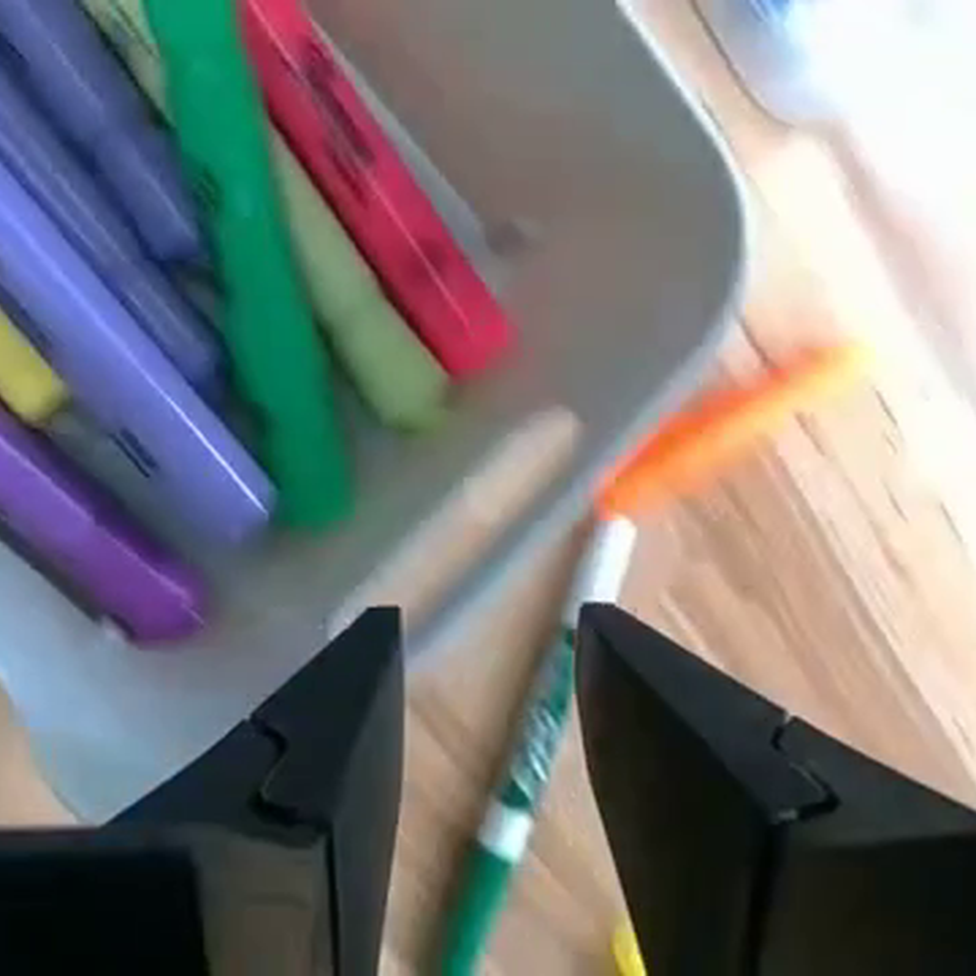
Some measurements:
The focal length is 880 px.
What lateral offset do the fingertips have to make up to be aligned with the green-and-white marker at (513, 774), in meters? Right by 0.014 m.
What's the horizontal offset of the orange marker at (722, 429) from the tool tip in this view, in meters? Right by 0.069 m.
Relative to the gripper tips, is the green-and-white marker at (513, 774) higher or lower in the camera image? Lower.
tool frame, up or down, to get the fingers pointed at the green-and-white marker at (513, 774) Down.
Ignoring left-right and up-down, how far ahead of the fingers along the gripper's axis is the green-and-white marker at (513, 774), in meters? 0.089 m.
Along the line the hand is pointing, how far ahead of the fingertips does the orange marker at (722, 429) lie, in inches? 4.9 in.
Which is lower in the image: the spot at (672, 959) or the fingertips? The spot at (672, 959).
